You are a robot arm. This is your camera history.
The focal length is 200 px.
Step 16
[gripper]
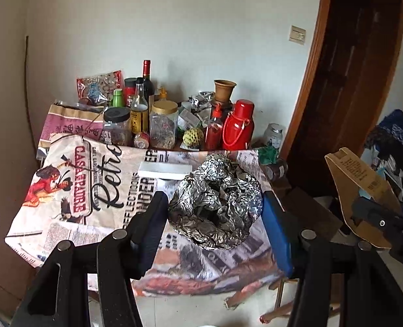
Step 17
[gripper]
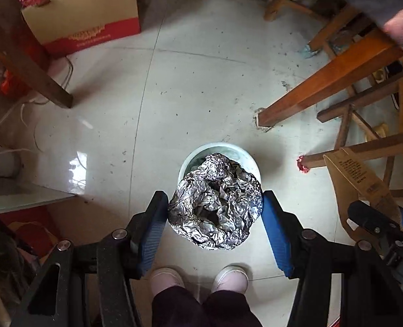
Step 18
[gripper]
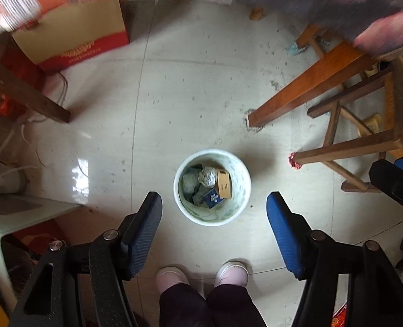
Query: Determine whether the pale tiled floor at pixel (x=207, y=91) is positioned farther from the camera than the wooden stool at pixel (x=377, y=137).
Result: Yes.
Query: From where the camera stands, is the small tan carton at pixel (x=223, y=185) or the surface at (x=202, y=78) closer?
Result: small tan carton at pixel (x=223, y=185)
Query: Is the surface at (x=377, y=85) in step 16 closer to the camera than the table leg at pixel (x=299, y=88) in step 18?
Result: No.
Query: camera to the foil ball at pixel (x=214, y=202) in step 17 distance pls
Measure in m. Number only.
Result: 0.108
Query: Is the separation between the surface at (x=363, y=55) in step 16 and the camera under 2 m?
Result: Yes.
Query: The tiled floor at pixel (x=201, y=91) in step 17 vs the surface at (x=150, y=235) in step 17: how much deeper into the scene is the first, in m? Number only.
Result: 0.531
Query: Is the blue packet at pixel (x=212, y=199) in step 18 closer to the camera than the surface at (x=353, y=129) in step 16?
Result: Yes.
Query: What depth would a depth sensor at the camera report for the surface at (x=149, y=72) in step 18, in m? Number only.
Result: 0.630
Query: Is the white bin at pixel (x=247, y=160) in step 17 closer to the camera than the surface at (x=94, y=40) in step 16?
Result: Yes.
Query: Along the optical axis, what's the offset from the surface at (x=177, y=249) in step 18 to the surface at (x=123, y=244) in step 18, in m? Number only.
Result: -0.536
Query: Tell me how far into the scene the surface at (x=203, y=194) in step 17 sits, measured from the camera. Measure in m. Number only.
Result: 0.107
